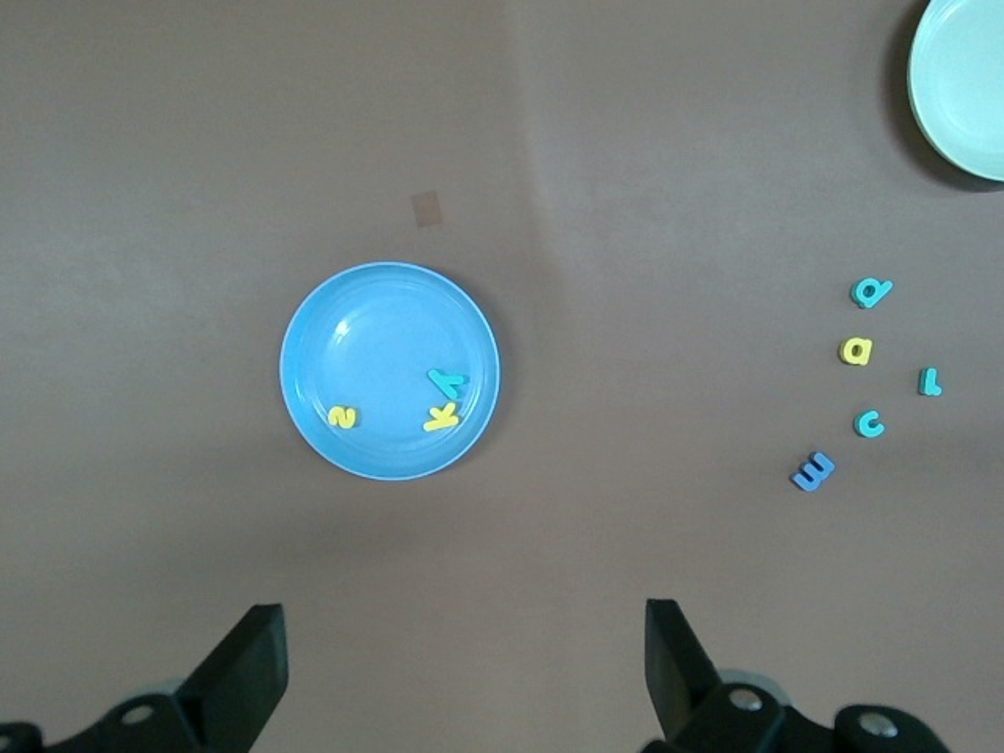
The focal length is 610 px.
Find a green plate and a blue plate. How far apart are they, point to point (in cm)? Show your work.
Green plate: pixel (960, 87), depth ≈ 53.5 cm
Blue plate: pixel (389, 371), depth ≈ 56.8 cm
Gap in the image plane ≈ 57.0 cm
Depth gap = 56.8 - 53.5 = 3.3 cm
Straight-line distance = sqrt(gap in the image plane^2 + depth gap^2) = sqrt(57.0^2 + 3.3^2) = 57.1 cm
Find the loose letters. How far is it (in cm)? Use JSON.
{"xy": [855, 352], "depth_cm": 57.0}
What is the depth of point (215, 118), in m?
0.54
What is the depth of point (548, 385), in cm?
57.5
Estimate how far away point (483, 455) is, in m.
0.58
